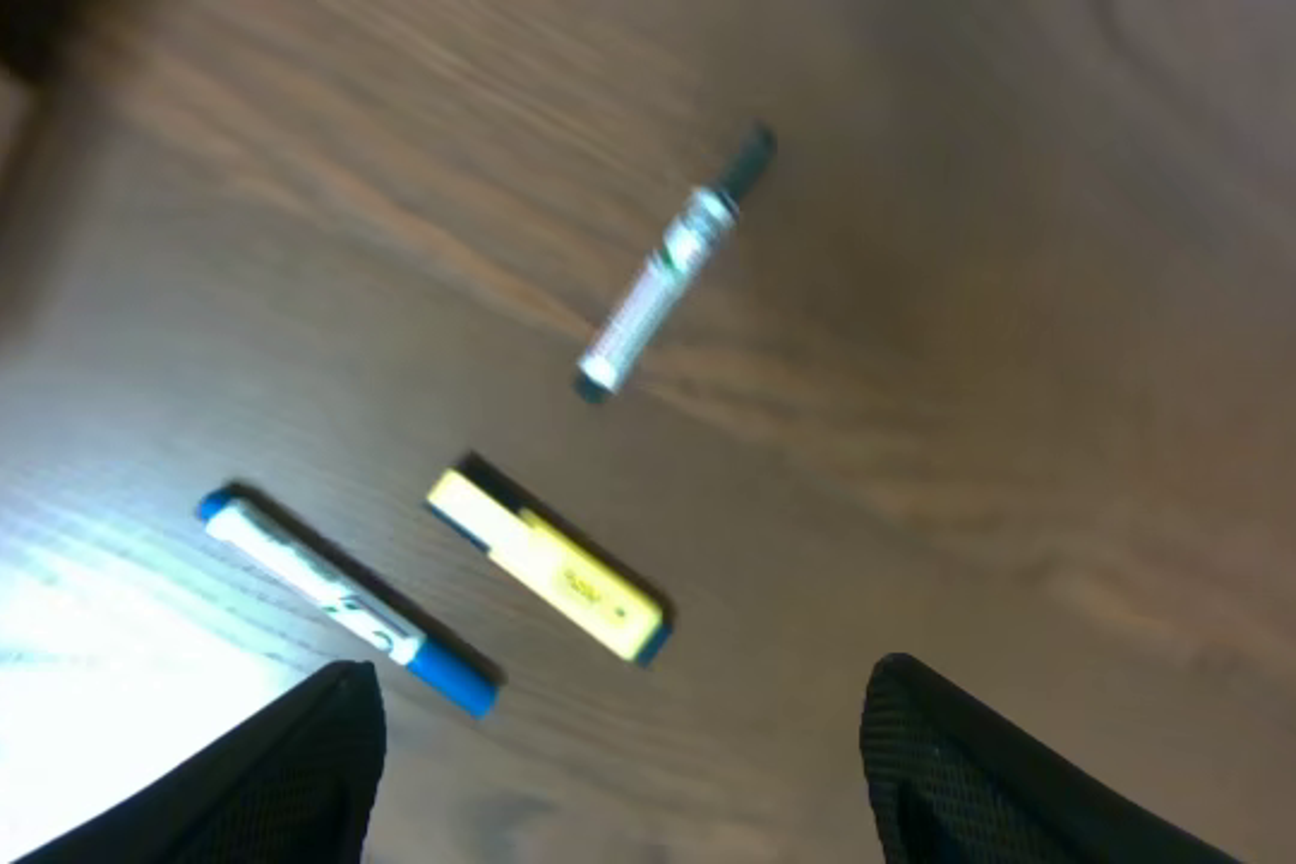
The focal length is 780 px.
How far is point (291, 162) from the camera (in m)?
0.309
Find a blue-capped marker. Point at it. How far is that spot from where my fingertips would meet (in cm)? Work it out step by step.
Where the fingertips would meet: at (615, 714), depth ≈ 9.5 cm
Blue-capped marker: at (236, 524), depth ≈ 29.6 cm
Ahead = object depth - fingertip depth = 29.6 - 9.5 = 20.1 cm
Right of the fingertips ≈ -14.5 cm
Down from the fingertips ≈ 0.2 cm
Straight-line distance = sqrt(ahead^2 + right^2 + down^2) = sqrt(20.1^2 + (-14.5)^2 + 0.2^2) = 24.8 cm
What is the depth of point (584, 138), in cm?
33.1
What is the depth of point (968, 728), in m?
0.074
